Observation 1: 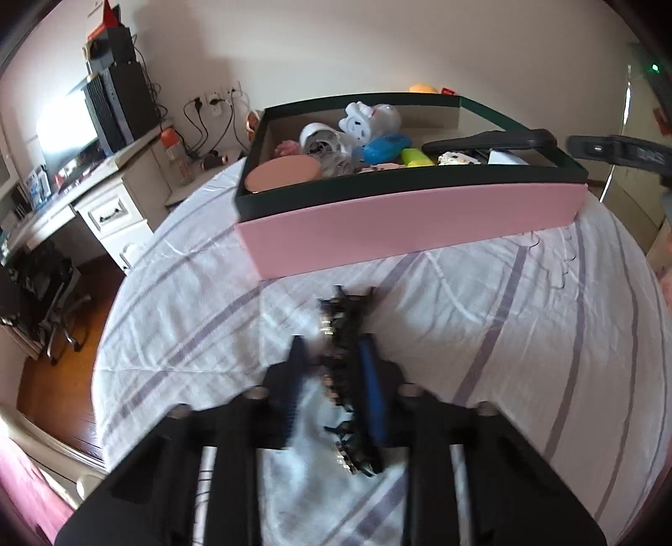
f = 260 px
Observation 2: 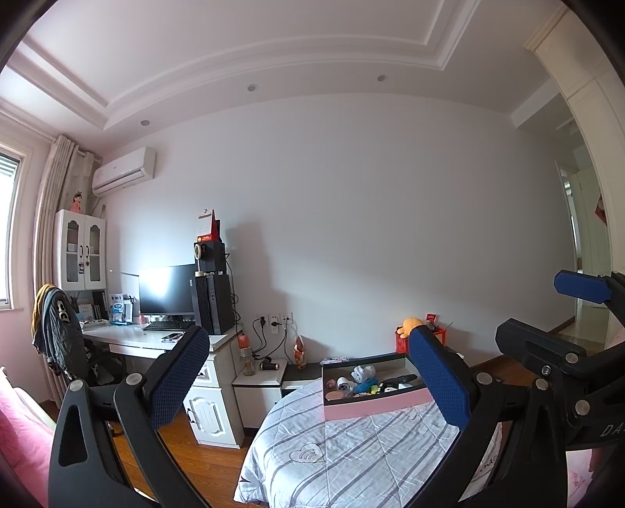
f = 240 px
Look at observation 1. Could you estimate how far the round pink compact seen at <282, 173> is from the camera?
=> 0.136 m.
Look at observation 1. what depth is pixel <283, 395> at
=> 0.078 m.
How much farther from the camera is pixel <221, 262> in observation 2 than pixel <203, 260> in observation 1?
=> 1.362 m.
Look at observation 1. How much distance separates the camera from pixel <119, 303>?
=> 0.160 m.
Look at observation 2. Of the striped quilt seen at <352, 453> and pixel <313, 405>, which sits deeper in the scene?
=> Pixel <313, 405>.
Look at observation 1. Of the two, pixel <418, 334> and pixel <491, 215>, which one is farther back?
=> Pixel <491, 215>.
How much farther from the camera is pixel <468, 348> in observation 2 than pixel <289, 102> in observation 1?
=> 0.576 m.
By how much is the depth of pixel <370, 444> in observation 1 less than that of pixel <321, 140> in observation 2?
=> 1.687 m.
